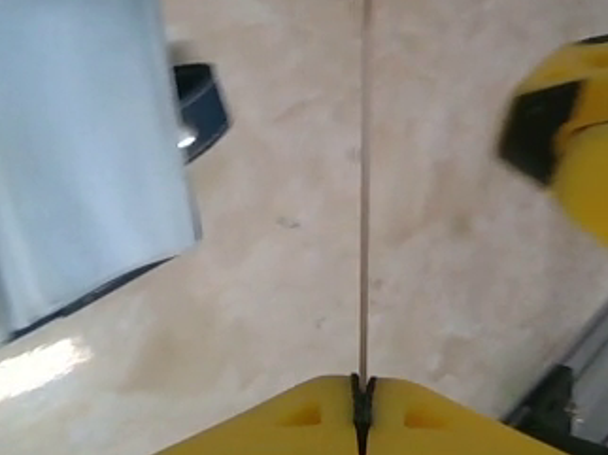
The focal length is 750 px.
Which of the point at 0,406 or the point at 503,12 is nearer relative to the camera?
the point at 0,406

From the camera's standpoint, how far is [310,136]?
12.45 inches

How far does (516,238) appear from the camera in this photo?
1.631 ft

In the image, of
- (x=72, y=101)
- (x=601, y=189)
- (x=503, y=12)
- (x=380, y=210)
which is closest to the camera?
(x=601, y=189)

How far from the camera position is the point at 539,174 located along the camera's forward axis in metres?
0.15

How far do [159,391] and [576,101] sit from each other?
0.19m

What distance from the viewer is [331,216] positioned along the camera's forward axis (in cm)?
33.6

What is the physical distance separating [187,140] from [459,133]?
214 millimetres

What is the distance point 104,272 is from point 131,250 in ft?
0.04

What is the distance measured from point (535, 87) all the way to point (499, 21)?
322mm

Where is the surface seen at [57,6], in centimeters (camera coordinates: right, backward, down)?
(-6.9, -20.7, -6.2)

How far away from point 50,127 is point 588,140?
151mm

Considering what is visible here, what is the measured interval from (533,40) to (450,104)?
11.6cm

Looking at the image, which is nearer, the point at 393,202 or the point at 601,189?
the point at 601,189

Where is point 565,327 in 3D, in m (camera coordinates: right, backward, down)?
(0.210, -0.593, 0.080)

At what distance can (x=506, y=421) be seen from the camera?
0.53m

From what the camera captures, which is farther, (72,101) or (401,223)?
(401,223)

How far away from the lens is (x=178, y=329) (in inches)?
10.90

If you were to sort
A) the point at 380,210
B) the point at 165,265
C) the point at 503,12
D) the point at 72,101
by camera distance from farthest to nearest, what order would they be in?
the point at 503,12 > the point at 380,210 > the point at 165,265 > the point at 72,101

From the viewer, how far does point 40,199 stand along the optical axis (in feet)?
0.70

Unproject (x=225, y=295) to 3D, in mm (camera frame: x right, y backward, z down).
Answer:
(-29, -292, 25)

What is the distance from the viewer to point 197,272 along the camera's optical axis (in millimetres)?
280

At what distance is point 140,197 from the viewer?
237mm
